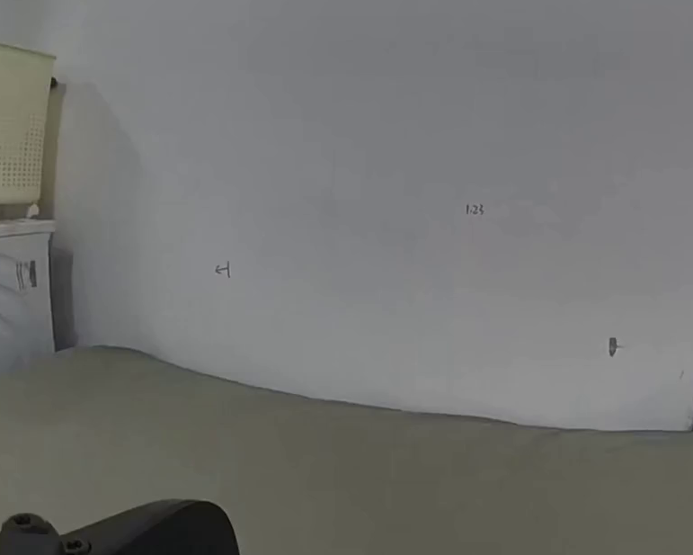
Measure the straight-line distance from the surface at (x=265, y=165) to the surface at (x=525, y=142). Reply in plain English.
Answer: It comes to 2.1 feet.
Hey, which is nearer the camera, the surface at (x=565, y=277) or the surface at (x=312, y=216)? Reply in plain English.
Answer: That's the surface at (x=565, y=277).
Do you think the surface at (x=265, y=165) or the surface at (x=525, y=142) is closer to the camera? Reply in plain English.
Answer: The surface at (x=525, y=142), I think.
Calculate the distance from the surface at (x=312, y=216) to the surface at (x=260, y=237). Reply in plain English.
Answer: ~0.5 feet
